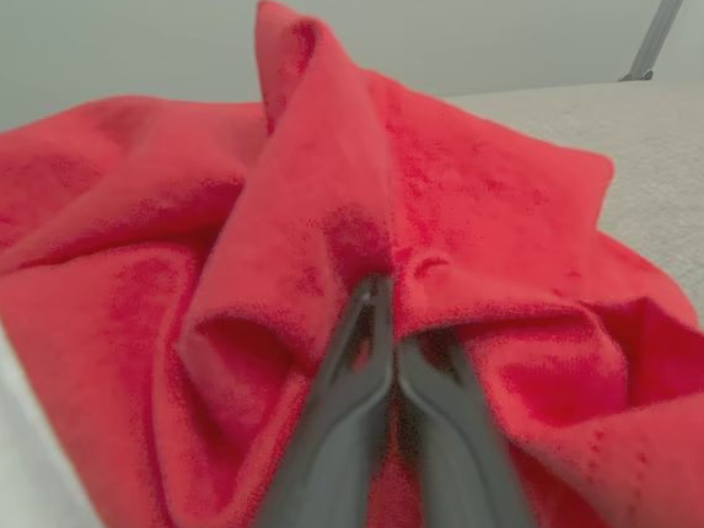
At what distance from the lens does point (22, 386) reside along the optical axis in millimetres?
97

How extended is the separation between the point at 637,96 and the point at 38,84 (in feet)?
1.642

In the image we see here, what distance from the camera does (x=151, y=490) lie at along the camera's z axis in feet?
0.307

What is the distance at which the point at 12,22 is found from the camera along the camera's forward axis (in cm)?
49.9

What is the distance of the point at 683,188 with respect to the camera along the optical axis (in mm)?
314

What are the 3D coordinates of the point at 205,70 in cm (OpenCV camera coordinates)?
(-14.8, -19.7, 62.2)

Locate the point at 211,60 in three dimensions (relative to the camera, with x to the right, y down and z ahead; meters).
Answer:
(-0.141, -0.206, 0.620)

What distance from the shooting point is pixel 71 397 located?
97mm

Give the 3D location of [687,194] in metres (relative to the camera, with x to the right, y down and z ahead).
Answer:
(0.181, -0.038, 0.309)

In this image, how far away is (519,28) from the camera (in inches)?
33.84

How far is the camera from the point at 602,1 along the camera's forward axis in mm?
929

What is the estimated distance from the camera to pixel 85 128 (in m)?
0.141

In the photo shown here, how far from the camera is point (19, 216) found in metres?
0.131
